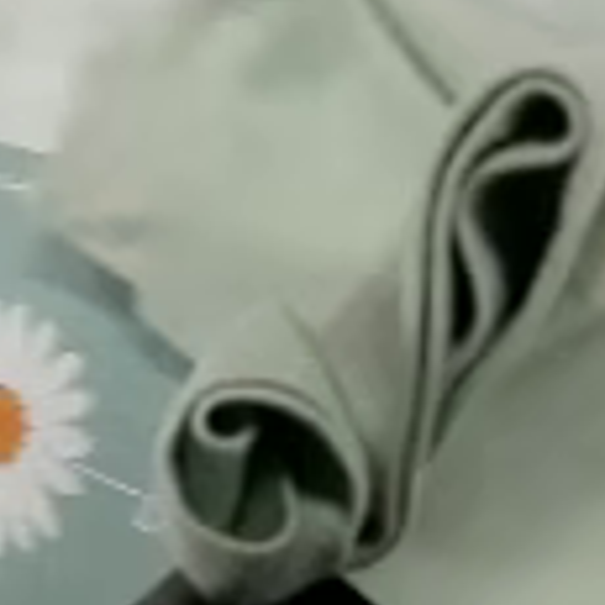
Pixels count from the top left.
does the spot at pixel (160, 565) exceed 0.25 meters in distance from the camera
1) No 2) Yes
2)
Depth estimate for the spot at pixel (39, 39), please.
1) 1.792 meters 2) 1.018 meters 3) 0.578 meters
3)
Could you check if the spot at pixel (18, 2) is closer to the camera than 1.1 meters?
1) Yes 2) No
1)
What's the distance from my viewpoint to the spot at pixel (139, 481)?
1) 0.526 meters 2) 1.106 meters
1)
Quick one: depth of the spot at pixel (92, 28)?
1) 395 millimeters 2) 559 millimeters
2)
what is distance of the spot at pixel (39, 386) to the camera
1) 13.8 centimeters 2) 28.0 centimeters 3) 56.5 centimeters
3)
